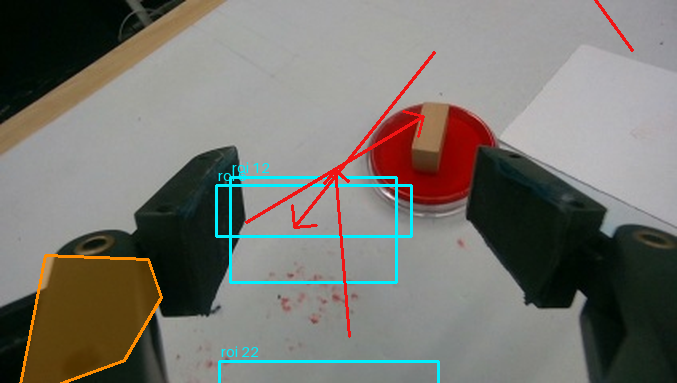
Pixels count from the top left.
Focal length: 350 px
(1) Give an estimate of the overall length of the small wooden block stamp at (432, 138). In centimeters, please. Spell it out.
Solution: four centimetres
